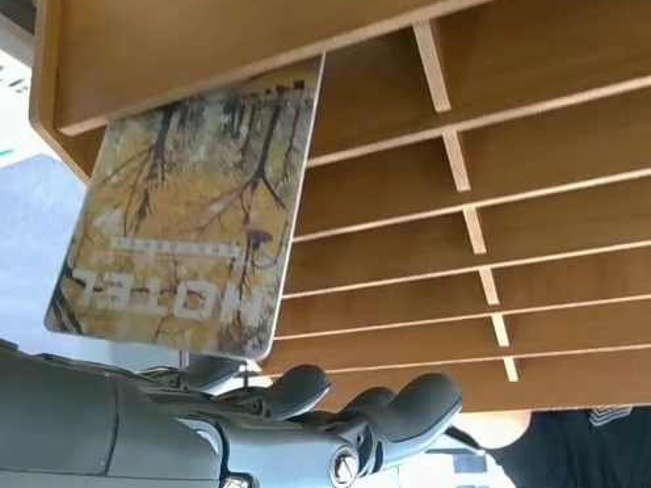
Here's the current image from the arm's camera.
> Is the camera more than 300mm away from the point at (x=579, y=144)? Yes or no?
No.
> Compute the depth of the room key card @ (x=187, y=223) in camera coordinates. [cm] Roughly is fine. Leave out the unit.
12
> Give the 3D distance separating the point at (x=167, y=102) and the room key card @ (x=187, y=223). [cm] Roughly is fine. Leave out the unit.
3
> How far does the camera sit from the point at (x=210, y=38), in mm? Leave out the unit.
130
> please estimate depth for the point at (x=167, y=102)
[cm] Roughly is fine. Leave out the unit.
14
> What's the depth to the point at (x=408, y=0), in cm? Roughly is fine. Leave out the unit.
11
